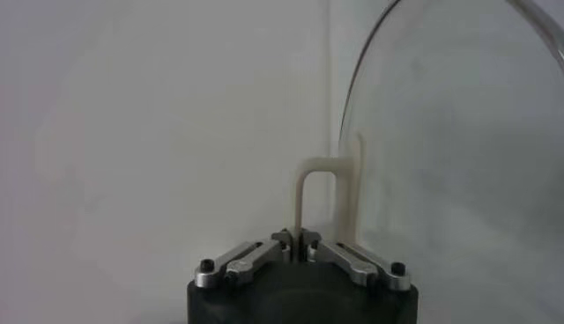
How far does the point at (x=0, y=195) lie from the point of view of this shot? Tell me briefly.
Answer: Close to 17.5 inches.
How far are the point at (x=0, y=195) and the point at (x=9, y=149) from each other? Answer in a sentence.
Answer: I'd say 3.0 inches.
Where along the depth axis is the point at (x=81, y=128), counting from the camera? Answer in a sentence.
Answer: The point at (x=81, y=128) sits about 16.9 inches away.
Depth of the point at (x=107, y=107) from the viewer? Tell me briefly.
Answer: 16.7 inches or so.
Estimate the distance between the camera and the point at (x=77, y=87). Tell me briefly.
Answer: 16.4 inches.
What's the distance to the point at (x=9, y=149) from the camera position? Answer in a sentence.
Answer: It's 17.0 inches away.
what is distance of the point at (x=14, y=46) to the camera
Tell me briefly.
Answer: Maybe 16.0 inches.
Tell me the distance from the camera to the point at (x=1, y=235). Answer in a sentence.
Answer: I'd say 18.0 inches.
